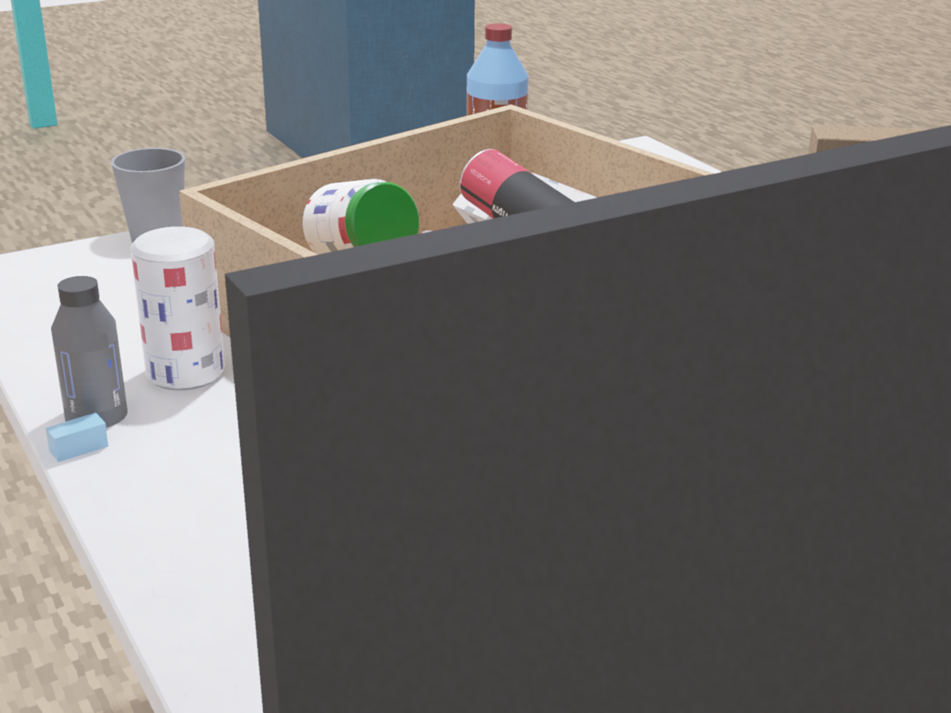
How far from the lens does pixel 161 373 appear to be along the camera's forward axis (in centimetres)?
108.5

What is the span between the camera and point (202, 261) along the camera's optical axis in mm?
1052

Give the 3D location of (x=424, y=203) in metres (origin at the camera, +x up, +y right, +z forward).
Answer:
(0.157, -0.052, 1.356)

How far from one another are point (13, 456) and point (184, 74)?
2.373 metres

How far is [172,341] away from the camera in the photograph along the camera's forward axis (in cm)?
106.9

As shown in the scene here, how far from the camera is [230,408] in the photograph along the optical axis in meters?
1.069

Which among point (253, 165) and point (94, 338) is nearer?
point (94, 338)

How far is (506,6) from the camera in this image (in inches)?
207.66

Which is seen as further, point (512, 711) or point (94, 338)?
point (94, 338)

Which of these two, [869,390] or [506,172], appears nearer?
[869,390]

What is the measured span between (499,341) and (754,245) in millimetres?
117

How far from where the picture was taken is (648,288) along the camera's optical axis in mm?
502

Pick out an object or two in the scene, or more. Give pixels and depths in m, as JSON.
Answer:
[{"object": "can", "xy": [178, 307], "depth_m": 1.056}, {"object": "bottle", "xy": [87, 353], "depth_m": 1.006}]

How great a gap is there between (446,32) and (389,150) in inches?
83.52

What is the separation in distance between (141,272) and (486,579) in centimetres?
60.9

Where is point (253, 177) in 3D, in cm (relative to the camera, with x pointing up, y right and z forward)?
(16.3, -20.2, 120.3)

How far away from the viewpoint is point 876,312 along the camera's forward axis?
1.889ft

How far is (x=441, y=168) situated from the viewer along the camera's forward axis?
1.355 meters
